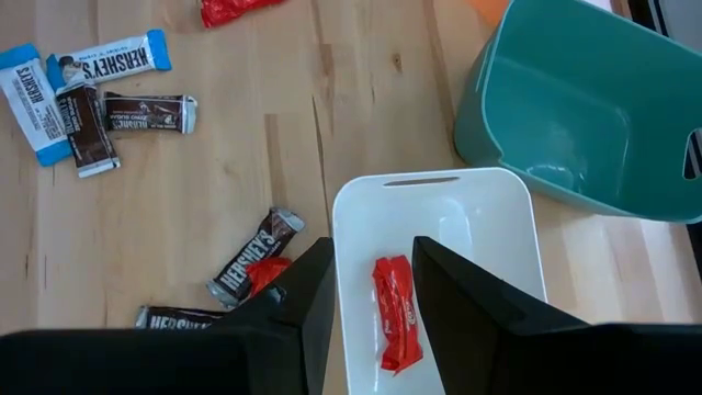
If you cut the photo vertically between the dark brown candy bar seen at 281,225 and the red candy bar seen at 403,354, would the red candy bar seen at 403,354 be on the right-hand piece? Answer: yes
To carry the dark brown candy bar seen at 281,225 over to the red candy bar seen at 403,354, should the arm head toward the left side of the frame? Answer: no
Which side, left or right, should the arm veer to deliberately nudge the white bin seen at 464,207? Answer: right
